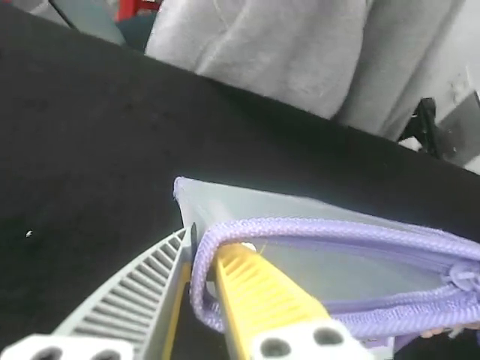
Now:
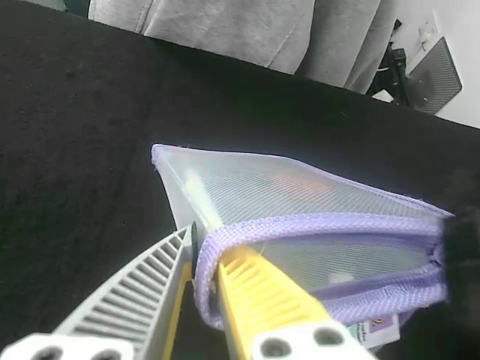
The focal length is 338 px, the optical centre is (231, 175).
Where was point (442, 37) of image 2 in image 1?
[474, 91]
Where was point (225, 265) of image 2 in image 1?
moved
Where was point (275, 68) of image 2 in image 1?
[314, 113]
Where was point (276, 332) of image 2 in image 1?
on the gripper
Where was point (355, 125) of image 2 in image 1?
[392, 177]
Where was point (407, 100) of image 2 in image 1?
[436, 150]
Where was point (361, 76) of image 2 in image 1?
[393, 125]
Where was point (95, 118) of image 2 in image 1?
[148, 148]
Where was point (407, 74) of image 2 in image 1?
[437, 123]
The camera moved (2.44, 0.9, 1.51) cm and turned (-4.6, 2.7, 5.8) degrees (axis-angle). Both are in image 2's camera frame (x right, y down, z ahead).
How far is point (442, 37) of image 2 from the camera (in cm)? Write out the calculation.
Same point in image 1: (474, 91)
Lens distortion: small
Corrected for the turn = (474, 91) rotated by (4.6, -2.7, -5.8) degrees = (446, 41)
Parallax in x = 446 − 442 = 4 px, too small to triangulate
Depth ≈ 123.8 cm
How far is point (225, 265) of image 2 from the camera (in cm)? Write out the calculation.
Same point in image 1: it moved, so can't triangulate
Depth ≈ 11.2 cm
